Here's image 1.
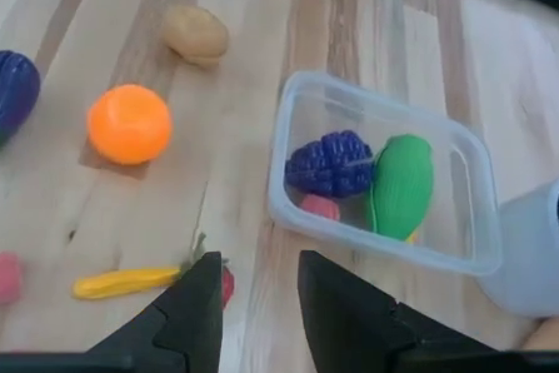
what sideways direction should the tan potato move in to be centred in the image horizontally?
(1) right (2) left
1
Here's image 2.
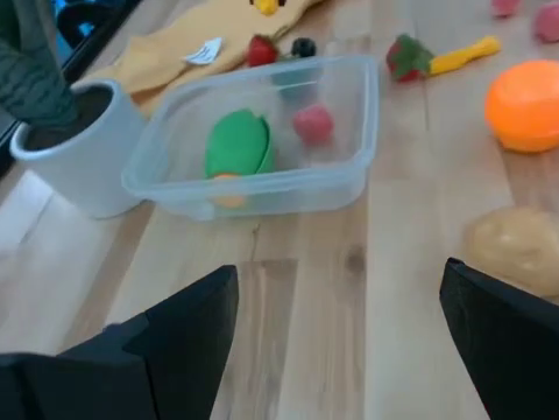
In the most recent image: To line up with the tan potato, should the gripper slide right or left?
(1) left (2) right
2
